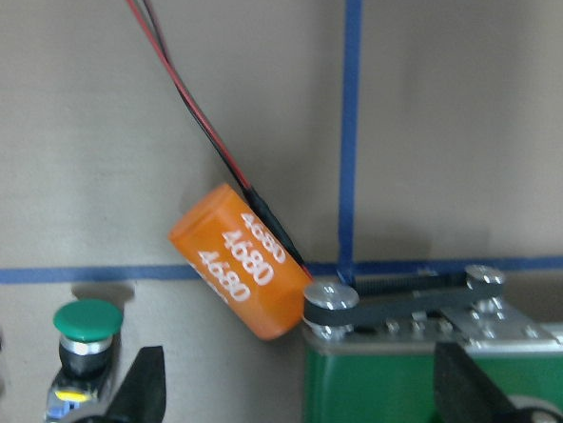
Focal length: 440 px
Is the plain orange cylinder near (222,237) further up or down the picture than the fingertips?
The plain orange cylinder near (222,237) is further up in the picture.

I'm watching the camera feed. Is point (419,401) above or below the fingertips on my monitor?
In the photo, point (419,401) is below the fingertips.

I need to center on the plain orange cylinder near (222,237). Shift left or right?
Left, judging by the image.

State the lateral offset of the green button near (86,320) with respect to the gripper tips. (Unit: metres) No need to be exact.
Roughly 0.11 metres to the left.

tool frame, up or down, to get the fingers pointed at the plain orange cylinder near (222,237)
It's up.

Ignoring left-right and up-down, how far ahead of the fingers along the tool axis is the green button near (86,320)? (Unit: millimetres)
Looks like 90 millimetres.

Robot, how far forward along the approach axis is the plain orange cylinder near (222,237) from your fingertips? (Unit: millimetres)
Still 74 millimetres.

